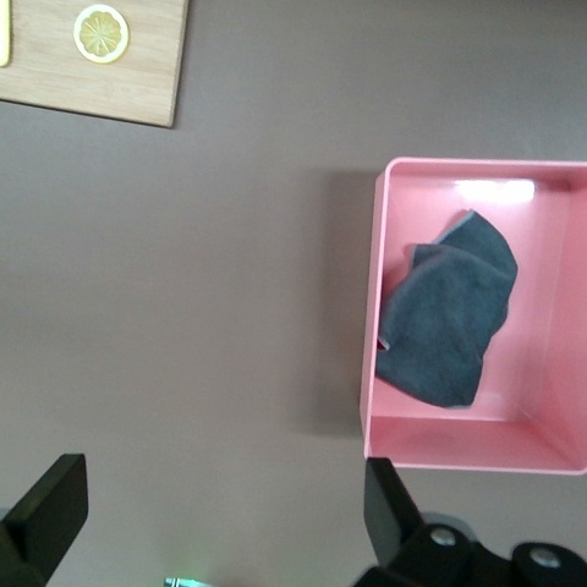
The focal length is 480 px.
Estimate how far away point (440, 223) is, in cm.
55.2
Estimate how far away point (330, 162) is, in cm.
54.4
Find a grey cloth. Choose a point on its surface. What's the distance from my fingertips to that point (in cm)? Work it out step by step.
Where the fingertips would meet: at (231, 467), depth: about 16.4 cm
Grey cloth: at (443, 314), depth: about 54.5 cm
Ahead = object depth - fingertip depth = 54.5 - 16.4 = 38.1 cm
Right of the fingertips: about 22.0 cm
Down from the fingertips: about -3.7 cm
Total distance = sqrt(ahead^2 + right^2 + down^2) = sqrt(38.1^2 + 22.0^2 + (-3.7)^2) = 44.2 cm
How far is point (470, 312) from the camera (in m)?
0.543
